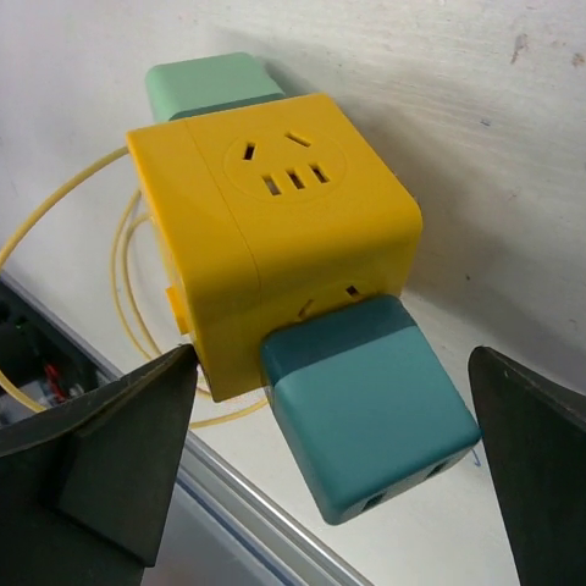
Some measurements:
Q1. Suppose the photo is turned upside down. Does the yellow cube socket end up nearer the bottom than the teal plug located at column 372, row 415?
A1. yes

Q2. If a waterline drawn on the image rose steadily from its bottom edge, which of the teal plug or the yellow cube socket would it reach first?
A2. the teal plug

